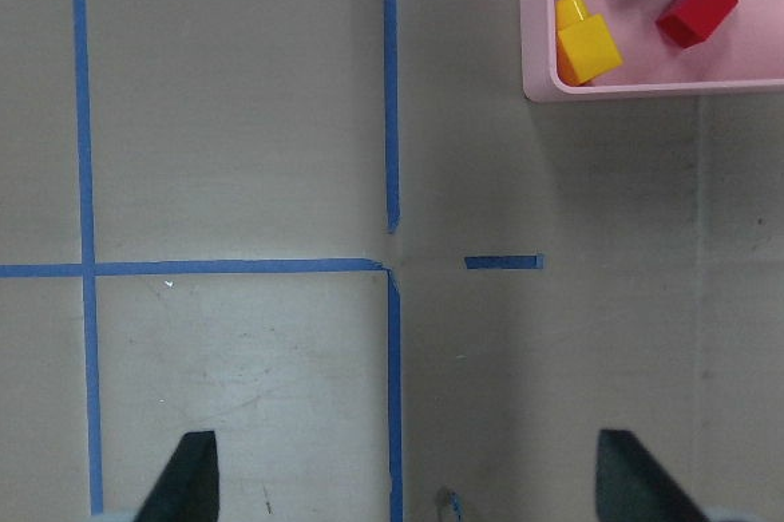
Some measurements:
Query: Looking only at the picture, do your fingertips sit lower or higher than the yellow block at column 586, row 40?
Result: Lower.
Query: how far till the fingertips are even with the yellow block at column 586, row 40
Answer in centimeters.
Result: Around 27 centimeters.
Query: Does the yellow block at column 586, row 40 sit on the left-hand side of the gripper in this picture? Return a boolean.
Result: False
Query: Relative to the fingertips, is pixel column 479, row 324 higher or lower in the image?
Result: Higher.
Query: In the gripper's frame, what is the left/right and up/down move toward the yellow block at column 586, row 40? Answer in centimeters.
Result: 13 centimeters right, then 15 centimeters up.
